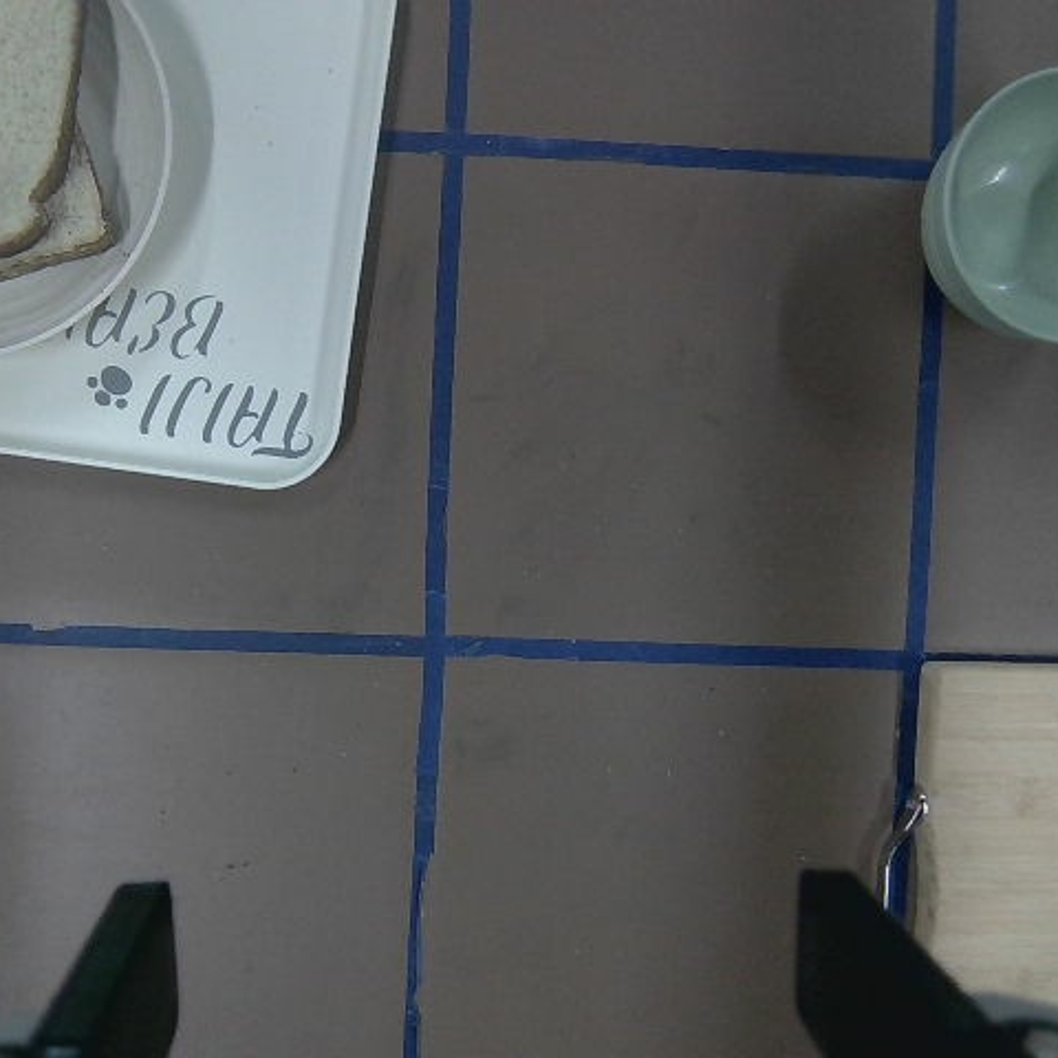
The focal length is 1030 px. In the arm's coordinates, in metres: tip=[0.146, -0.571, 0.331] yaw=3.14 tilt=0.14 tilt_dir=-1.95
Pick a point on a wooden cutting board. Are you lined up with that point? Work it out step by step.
Wooden cutting board: at (1008, 849)
Where the gripper would land: (397, 664)
Offset right in the image ≈ 0.288 m
Offset up in the image ≈ -0.096 m
Image right, in the arm's axes = (cos(yaw), sin(yaw)) = (cos(3.14), sin(3.14)) = (-1.000, 0.002)
Image up, in the arm's axes = (-sin(yaw), cos(yaw)) = (-0.002, -1.000)
Move = offset right × image right + offset up × image up = 0.288 × (-1.000, 0.002) + (-0.096) × (-0.002, -1.000) = (-0.288, 0.097) m
Target = tip + move = (0.146, -0.571) + (-0.288, 0.097) = (-0.142, -0.474) m
Length of the move = √((-0.288)² + 0.097²) = 0.304 m
Lined up (within 0.02 m)? 0.304 ≥ 0.02, so no
